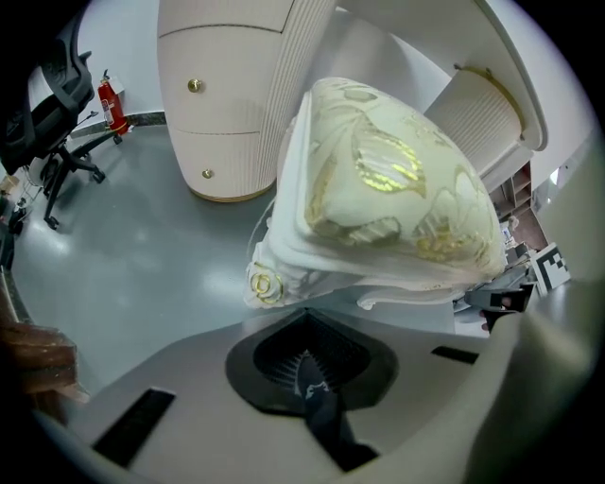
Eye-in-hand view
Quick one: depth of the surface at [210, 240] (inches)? 14.7 inches
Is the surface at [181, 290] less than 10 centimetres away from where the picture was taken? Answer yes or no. No
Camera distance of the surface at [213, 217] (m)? 0.402 metres
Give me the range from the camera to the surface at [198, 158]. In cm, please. 27.2 centimetres
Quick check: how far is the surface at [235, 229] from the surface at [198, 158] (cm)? 22.2 centimetres
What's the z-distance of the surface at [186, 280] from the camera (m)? 0.308 metres
